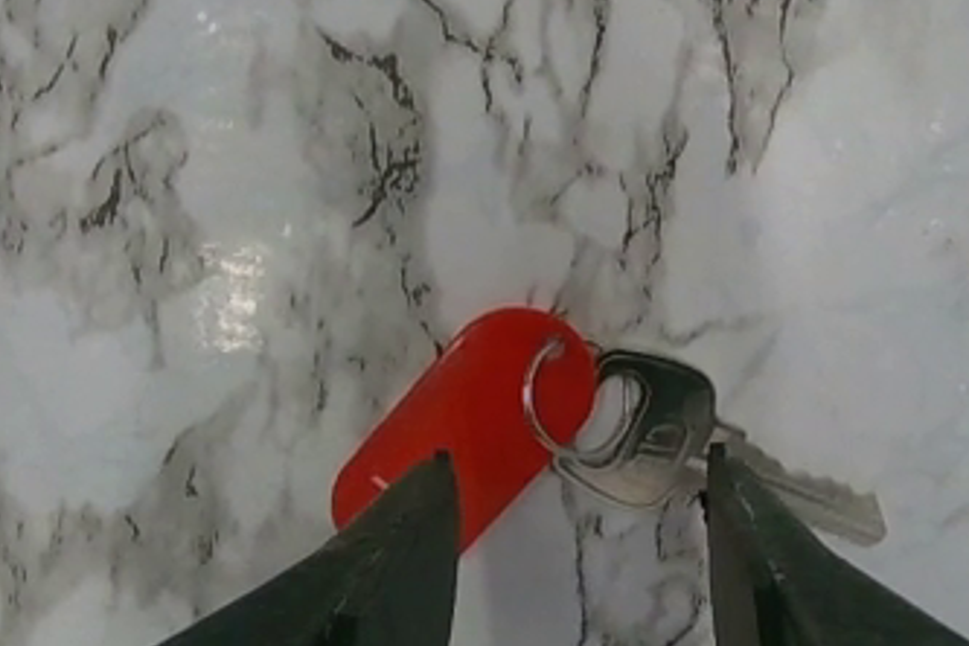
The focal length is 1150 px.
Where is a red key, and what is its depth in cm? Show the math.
Pixel: (464, 411)
Edges: (411, 390), (523, 488)
Size in the image = sqrt((523 - 411)^2 + (488 - 390)^2) = 149 px
True size ≈ 2.2 cm
Depth = focal length * true size / size in the image = 1150 * 2.2 / 149 = 17.0 cm
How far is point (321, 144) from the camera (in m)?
0.16
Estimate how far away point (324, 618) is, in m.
0.09
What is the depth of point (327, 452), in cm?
17.1
